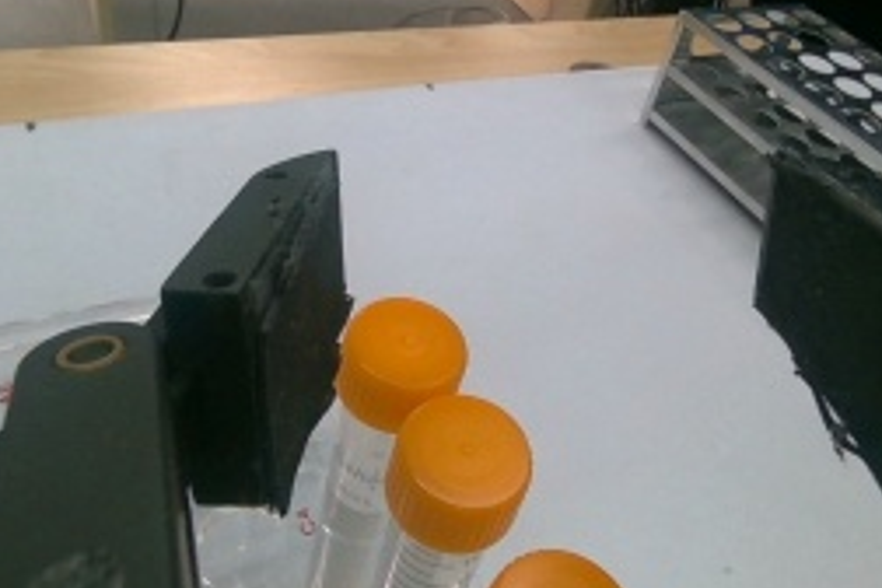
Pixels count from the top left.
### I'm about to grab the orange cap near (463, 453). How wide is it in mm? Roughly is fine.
19

